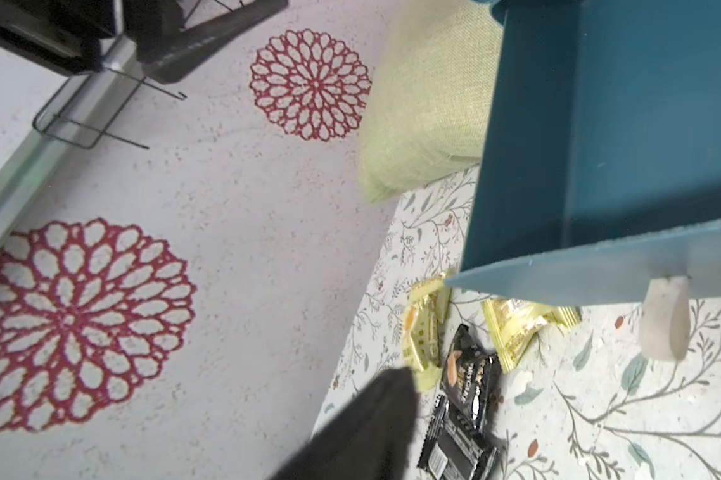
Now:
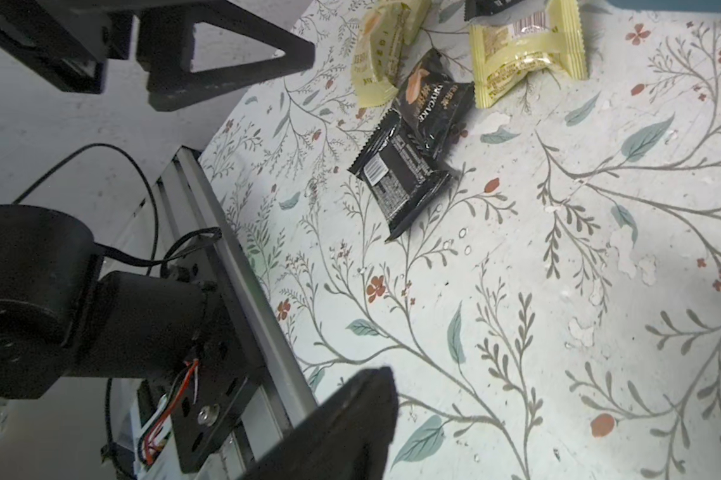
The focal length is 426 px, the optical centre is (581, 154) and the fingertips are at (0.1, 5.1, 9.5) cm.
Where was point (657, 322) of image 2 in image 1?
out of view
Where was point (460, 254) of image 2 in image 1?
out of view
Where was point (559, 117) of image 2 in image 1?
[568, 364]
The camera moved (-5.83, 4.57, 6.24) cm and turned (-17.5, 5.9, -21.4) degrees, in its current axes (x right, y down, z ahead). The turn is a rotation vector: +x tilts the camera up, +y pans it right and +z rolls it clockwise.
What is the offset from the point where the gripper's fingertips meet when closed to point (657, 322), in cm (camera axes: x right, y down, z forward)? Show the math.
In image 1: out of view, so can't triangulate
Depth by eye ≈ 17.8 cm
Right of the camera ≈ 3.2 cm
Down from the camera ≈ 6.6 cm
Offset = (right, down, depth) - fingertips = (3.2, 6.6, 17.8) - (0.1, 5.1, 9.5) = (3.1, 1.5, 8.3) cm
Would closing now pinch that exact spot? no
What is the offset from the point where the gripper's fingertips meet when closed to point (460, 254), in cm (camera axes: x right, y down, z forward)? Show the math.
In image 1: out of view, so can't triangulate
Depth by eye ≈ 24.5 cm
Right of the camera ≈ -7.0 cm
Down from the camera ≈ 5.4 cm
Offset = (right, down, depth) - fingertips = (-7.0, 5.4, 24.5) - (0.1, 5.1, 9.5) = (-7.1, 0.3, 15.0) cm
Would closing now pinch that exact spot? no
